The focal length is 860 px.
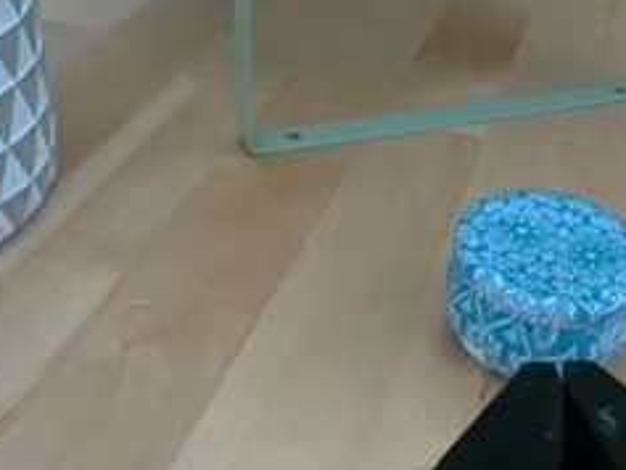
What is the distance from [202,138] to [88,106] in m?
0.05

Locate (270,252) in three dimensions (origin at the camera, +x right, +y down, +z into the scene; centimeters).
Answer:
(-1.3, 0.6, 30.7)

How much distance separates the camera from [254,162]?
0.35 meters

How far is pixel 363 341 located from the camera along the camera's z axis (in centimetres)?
27.3

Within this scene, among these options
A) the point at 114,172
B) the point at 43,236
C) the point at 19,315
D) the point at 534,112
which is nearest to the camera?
the point at 19,315

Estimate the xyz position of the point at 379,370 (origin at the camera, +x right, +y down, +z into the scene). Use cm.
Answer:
(2.1, 4.2, 26.3)

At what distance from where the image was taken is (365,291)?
292 millimetres

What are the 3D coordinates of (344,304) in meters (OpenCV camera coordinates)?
(0.012, 0.023, 0.287)

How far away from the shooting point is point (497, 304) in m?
0.24

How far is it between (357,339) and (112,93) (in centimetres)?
17.9

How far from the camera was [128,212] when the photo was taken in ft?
1.06

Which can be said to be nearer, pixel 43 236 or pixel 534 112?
pixel 43 236

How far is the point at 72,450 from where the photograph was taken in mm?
239

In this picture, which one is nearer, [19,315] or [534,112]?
[19,315]

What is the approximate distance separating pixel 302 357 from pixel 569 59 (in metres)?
0.26

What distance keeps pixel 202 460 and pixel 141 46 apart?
0.25m

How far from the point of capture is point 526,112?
39.3 cm

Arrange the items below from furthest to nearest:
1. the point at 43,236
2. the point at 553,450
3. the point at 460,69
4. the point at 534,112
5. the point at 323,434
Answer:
the point at 460,69 > the point at 534,112 > the point at 43,236 > the point at 323,434 > the point at 553,450

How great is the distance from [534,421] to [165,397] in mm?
184

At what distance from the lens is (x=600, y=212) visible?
0.877 feet

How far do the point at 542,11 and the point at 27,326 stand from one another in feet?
1.14

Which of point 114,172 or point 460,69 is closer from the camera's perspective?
point 114,172

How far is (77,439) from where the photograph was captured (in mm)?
241
